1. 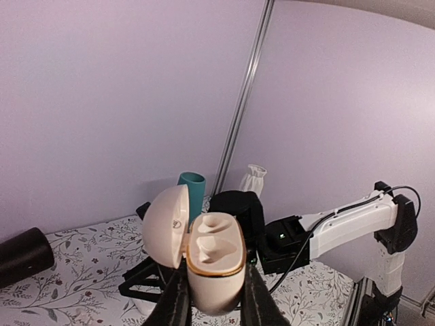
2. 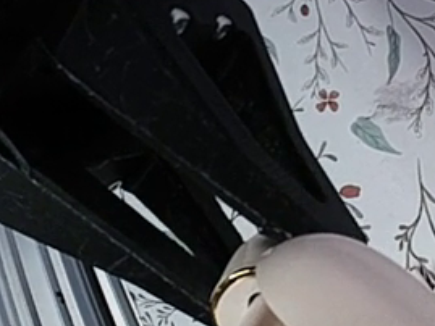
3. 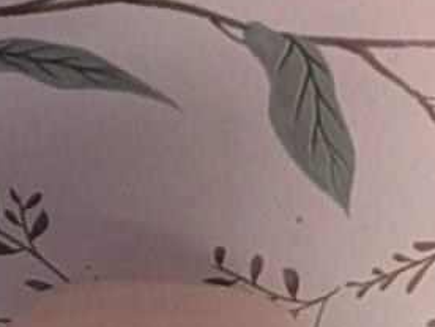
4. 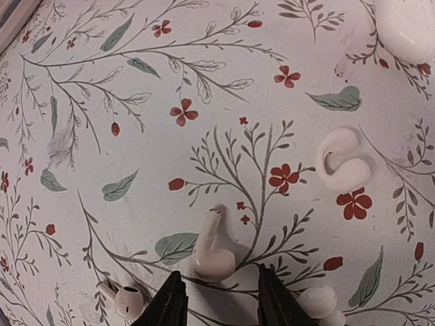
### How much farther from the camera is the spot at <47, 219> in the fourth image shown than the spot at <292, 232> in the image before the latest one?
0.9 inches

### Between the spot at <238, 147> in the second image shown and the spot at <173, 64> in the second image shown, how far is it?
around 0.8 inches

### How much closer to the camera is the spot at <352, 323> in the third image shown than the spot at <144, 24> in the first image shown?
16.0 inches

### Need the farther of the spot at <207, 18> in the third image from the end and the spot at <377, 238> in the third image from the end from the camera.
the spot at <377, 238> in the third image from the end

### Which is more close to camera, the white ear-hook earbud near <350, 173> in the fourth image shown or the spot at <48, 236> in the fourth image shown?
the white ear-hook earbud near <350, 173> in the fourth image shown

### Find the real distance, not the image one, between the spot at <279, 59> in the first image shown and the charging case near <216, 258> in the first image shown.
around 36.0 inches

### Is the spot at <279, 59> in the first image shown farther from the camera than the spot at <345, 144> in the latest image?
yes

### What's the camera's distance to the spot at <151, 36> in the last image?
around 5.0 inches

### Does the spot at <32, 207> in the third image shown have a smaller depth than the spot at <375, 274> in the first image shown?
yes

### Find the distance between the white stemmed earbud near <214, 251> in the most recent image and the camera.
around 3.8 inches

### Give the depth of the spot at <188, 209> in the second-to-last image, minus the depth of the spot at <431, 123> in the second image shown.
-6.9 inches

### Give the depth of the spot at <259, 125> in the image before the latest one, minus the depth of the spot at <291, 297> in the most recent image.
1.4 inches

